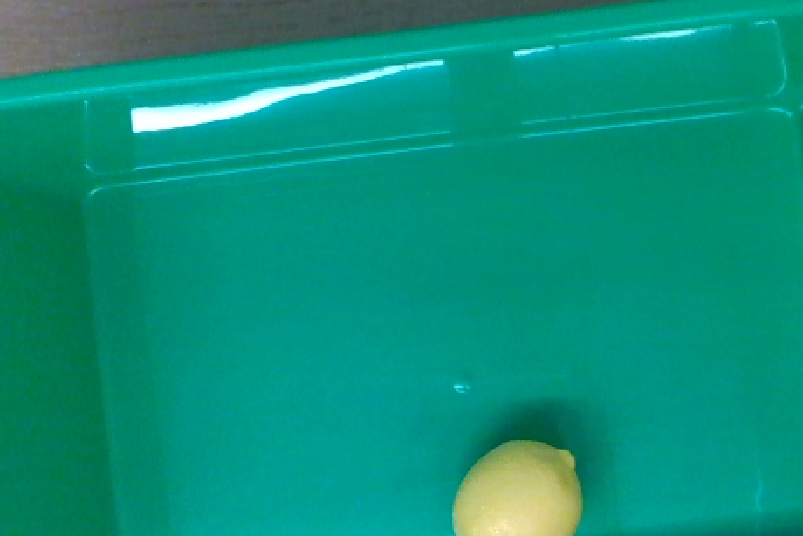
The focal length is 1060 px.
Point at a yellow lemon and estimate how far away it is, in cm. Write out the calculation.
Position in the image: (517, 505)
Edge pixels: (464, 479), (573, 533)
Apparent size = √((573 - 464)² + (533 - 479)²) = 122 px
Physical size ≈ 5.3 cm
Depth = focal length × physical size / apparent size = 1060 × 5.3 / 122 = 46.0 cm
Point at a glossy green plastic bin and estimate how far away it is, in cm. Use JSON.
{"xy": [234, 299], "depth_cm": 51.5}
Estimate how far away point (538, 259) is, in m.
0.510
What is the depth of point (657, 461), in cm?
51.0
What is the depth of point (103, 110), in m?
0.404
